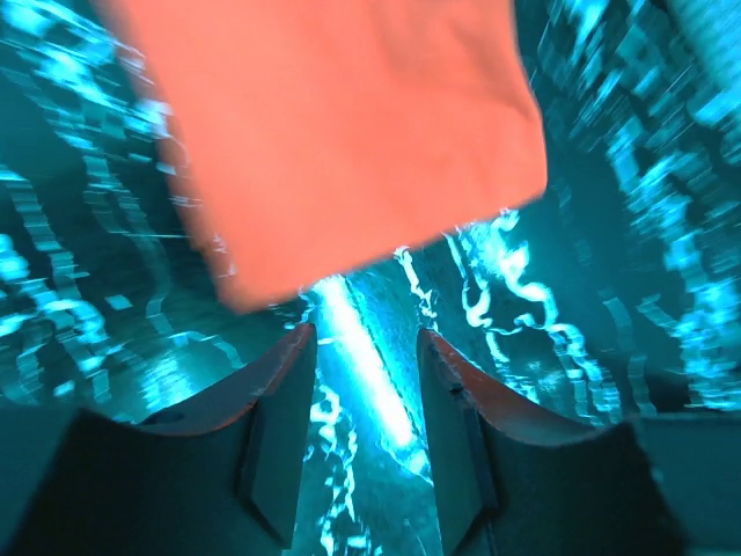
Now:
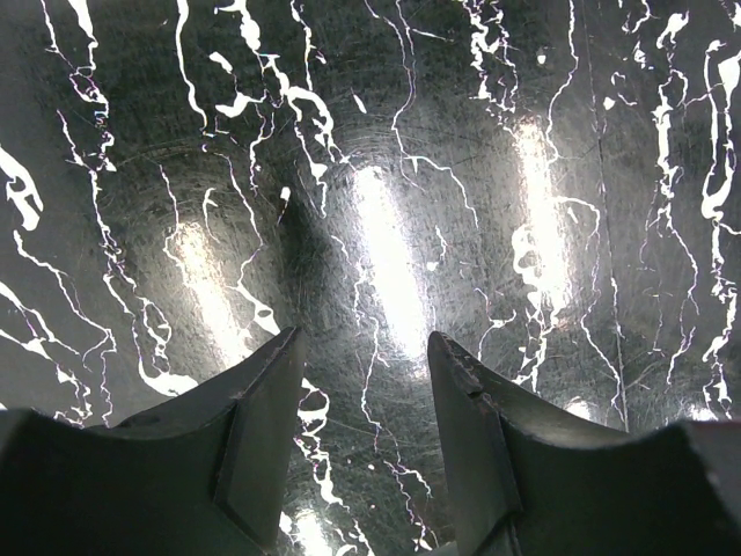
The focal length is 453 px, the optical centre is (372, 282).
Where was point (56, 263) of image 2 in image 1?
out of view
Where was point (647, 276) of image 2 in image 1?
hidden
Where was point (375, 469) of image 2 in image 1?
out of view
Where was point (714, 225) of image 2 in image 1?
[486, 330]
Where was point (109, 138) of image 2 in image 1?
out of view
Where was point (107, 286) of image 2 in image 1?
out of view
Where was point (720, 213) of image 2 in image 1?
[487, 320]
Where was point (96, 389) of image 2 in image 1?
out of view
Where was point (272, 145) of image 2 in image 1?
[46, 351]
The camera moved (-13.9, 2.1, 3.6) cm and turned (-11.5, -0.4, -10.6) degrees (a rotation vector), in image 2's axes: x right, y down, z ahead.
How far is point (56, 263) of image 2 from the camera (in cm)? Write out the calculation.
In image 1: out of view, so can't triangulate
Depth by eye ≈ 22.2 cm
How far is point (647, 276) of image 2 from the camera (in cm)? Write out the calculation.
In image 1: hidden, so can't triangulate
Depth by eye ≈ 28.8 cm
